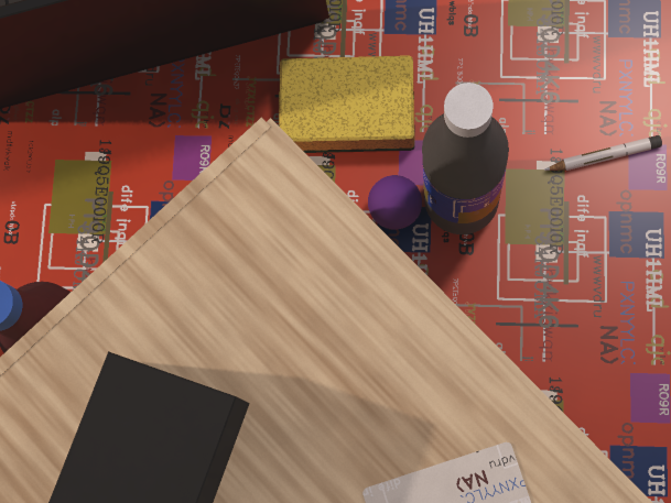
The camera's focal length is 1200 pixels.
- Estimate how far the sponge seen at (348, 104) lies from the ball seen at (394, 201) in the physical scene. No need to be exact.
- about 90 millimeters
- Estimate how far the bottle seen at (464, 162) lies from the pen seen at (607, 154) in the physical scene. No need to be exact.
- about 205 millimeters
- Estimate how far point (365, 6) lies from point (407, 121) in the physical scene. No need to be exact.
- about 123 millimeters
- Estimate how far point (316, 225) lies from point (313, 462) in the physical scene. No need to be exact.
- about 135 millimeters
- Estimate how far point (435, 199) lies from point (515, 145) in the physical scene. No need to be exact.
- about 123 millimeters
